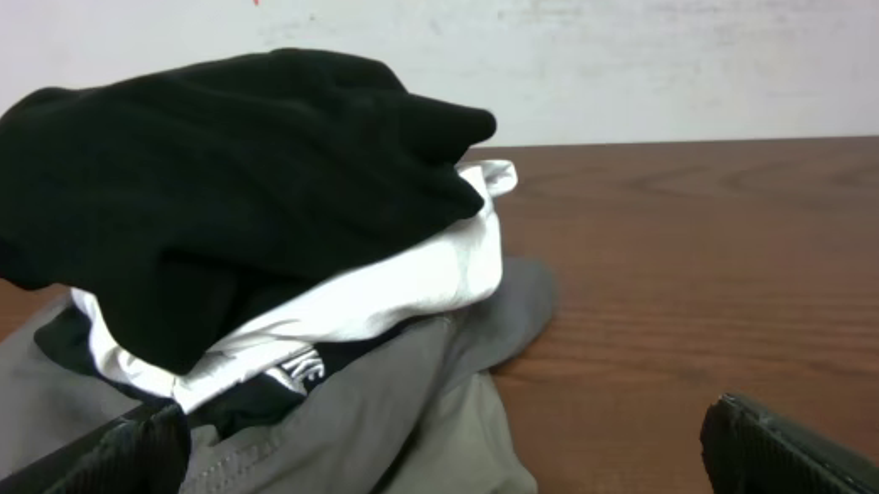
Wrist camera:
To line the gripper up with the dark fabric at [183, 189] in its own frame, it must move 2mm up.
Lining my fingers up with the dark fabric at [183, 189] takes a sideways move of 91mm to the left.
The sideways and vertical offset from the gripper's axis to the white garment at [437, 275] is 4mm to the left and 48mm down.
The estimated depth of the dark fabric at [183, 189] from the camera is 189mm.
